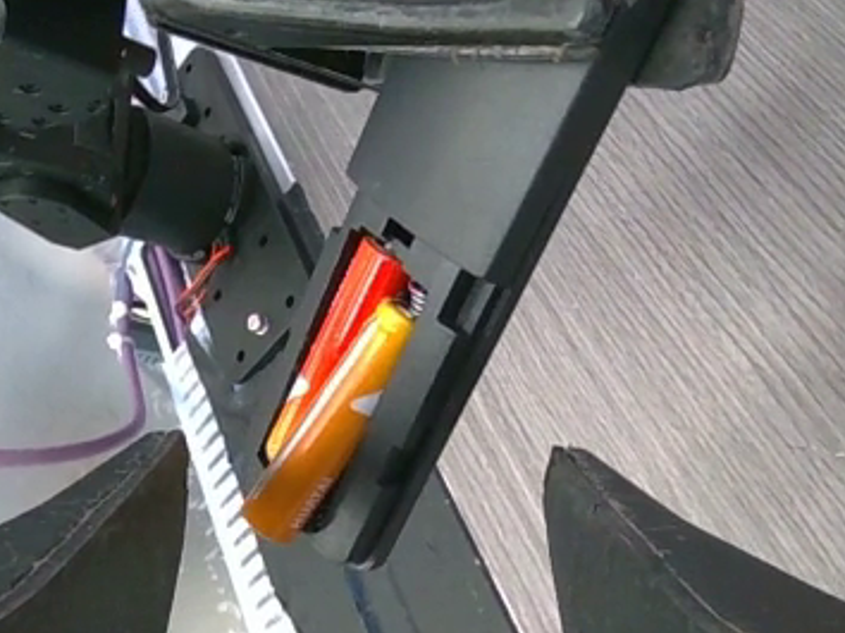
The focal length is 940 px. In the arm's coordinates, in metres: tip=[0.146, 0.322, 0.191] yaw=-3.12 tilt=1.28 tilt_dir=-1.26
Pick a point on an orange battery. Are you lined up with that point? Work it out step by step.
Orange battery: at (328, 421)
Spot straight below the gripper: (363, 458)
Gap right in the picture: about 0.001 m
Gap up in the picture: about 0.005 m
Picture right, in the arm's axes = (cos(yaw), sin(yaw)) = (cos(-3.12), sin(-3.12)) = (-1.000, -0.022)
Picture up, in the arm's axes = (-sin(yaw), cos(yaw)) = (0.022, -1.000)
Move = gap right * picture right + gap up * picture up = 0.001 * (-1.000, -0.022) + 0.005 * (0.022, -1.000) = (-0.001, -0.005) m
New position = tip + move = (0.146, 0.322) + (-0.001, -0.005) = (0.145, 0.317) m
Length of the move = sqrt((-0.001)^2 + (-0.005)^2) = 0.005 m
Lined up (within 0.02 m)? 0.005 < 0.02, so yes
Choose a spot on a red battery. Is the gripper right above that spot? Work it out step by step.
Red battery: at (347, 318)
Spot straight below the gripper: (363, 458)
Gap right in the picture: about 0.002 m
Gap up in the picture: about 0.021 m
Picture right, in the arm's axes = (cos(yaw), sin(yaw)) = (cos(-3.12), sin(-3.12)) = (-1.000, -0.022)
Picture up, in the arm's axes = (-sin(yaw), cos(yaw)) = (0.022, -1.000)
Move = gap right * picture right + gap up * picture up = 0.002 * (-1.000, -0.022) + 0.021 * (0.022, -1.000) = (-0.002, -0.021) m
New position = tip + move = (0.146, 0.322) + (-0.002, -0.021) = (0.144, 0.301) m
Length of the move = sqrt((-0.002)^2 + (-0.021)^2) = 0.021 m
Lined up (within 0.02 m)? 0.021 >= 0.02, so no
